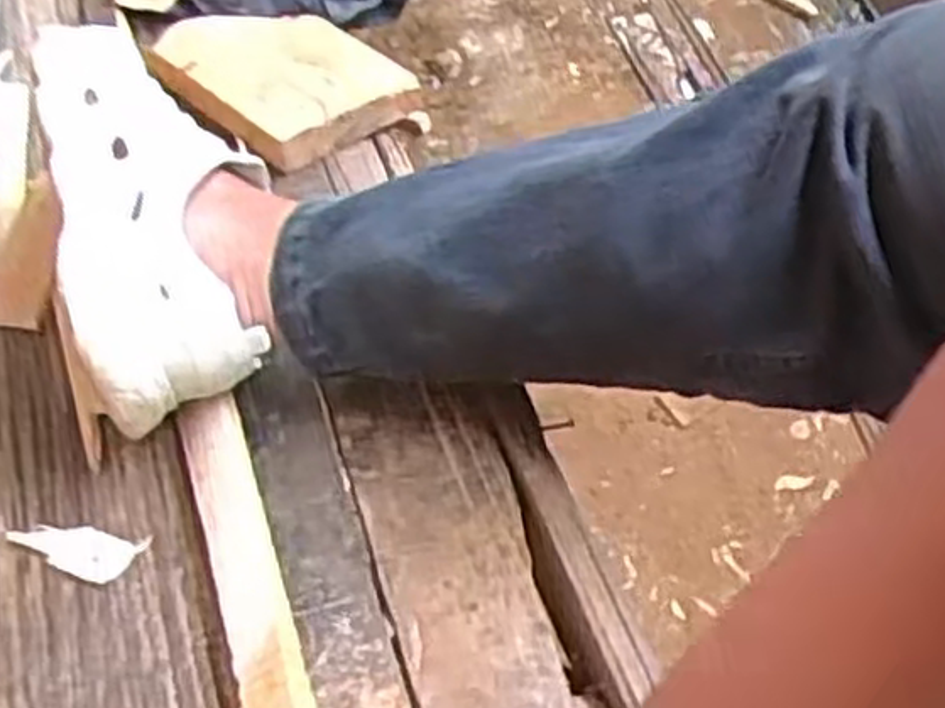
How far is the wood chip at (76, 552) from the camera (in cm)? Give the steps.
Edges: (3, 533), (136, 560)
Physical size: about 7.0 cm
Size in pixels = sqrt((136 - 3)^2 + (560 - 533)^2) = 136 px
Focal length: about 1220 px
Depth = focal length * physical size / size in pixels = 1220 * 7.0 / 136 = 62.8 cm
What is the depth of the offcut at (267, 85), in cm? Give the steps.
Edges: (144, 50), (422, 107)
Physical size: about 20.9 cm
Size in pixels = sqrt((422 - 144)^2 + (107 - 50)^2) = 284 px
Depth = focal length * physical size / size in pixels = 1220 * 20.9 / 284 = 89.8 cm
